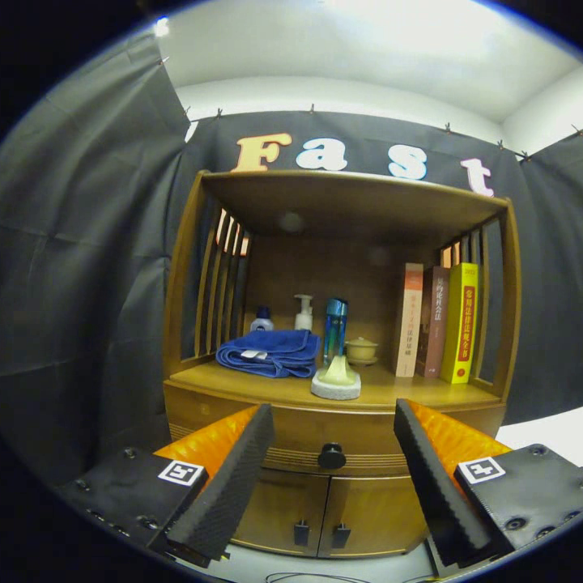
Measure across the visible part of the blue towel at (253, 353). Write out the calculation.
True size ≈ 20.5 cm
Opposite edges: (216, 353), (317, 353)
Size in the image = 317 − 216 = 101 px
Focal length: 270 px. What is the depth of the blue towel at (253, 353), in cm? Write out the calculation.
Distance = focal length × true size ÷ size in the image = 270 × 20.5 ÷ 101 = 54.8 cm
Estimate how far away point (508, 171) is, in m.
1.207
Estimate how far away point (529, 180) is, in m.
1.194
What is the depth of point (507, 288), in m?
0.399
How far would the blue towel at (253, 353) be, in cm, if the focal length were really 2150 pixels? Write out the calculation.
Distance = focal length × true size ÷ size in the image = 2150 × 20.5 ÷ 101 = 436.4 cm
